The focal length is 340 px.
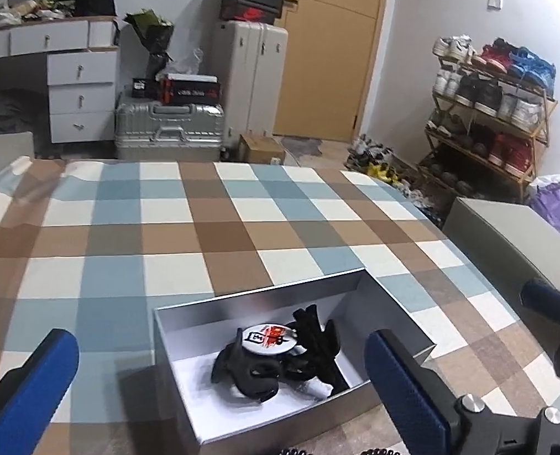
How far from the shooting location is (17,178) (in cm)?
38.0

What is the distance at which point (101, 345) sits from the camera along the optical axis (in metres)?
0.231

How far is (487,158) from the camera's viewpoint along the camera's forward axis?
1356 mm

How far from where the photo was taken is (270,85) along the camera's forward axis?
1.636m

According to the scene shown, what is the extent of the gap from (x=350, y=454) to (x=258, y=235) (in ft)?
0.909

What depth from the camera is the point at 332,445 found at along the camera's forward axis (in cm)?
20.7

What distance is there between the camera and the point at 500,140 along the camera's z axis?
1.275 metres

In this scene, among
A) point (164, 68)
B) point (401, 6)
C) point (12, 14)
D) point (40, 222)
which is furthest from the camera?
point (401, 6)

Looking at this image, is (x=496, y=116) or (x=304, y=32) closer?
(x=496, y=116)

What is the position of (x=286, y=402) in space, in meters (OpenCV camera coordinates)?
(0.009, 0.129, 0.230)

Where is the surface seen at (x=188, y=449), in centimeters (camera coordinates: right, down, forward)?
(-4.7, 12.7, 15.9)

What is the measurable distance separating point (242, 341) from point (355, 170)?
1809 mm

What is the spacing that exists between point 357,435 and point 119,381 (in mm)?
183

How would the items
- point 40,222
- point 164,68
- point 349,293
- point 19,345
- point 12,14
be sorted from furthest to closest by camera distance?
point 164,68, point 12,14, point 40,222, point 349,293, point 19,345

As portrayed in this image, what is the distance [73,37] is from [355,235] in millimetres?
1503

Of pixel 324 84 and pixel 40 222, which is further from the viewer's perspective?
pixel 324 84

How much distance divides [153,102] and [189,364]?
1.341 meters

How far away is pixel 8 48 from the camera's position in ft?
3.367

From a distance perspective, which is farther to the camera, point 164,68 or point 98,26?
point 164,68

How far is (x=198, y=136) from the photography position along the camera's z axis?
4.697ft

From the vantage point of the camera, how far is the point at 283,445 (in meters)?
0.189

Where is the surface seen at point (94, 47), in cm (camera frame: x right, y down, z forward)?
(-82.5, -86.4, 125.7)

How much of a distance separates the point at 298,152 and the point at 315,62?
67.5cm
